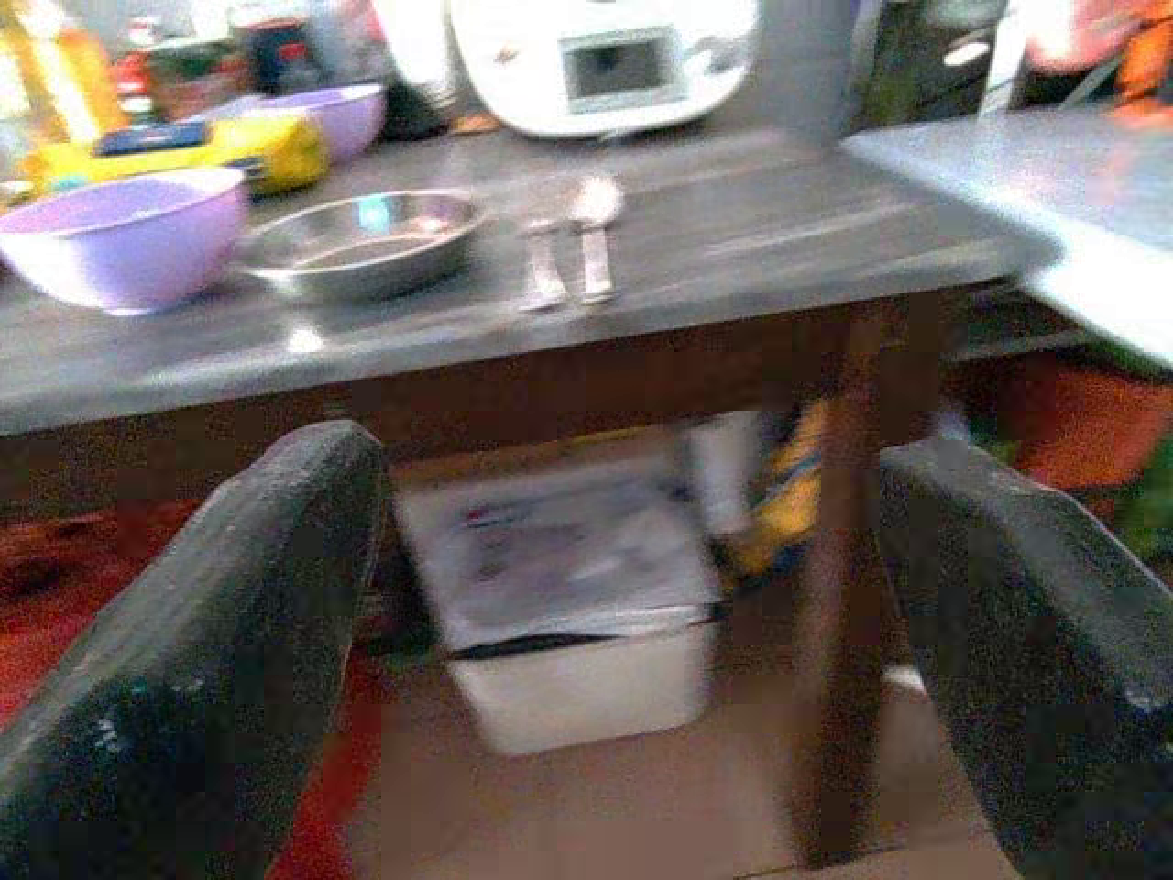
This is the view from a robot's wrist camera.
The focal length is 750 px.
I'm curious how wide the white plastic box at (629, 682) is.
Around 12.5 inches, I'd say.
Estimate how far from the lens the dark table leg at (889, 374) is.
The dark table leg at (889, 374) sits about 18.0 inches away.
What distance separates the white plastic box at (629, 682) from the camera?
About 36.0 inches.
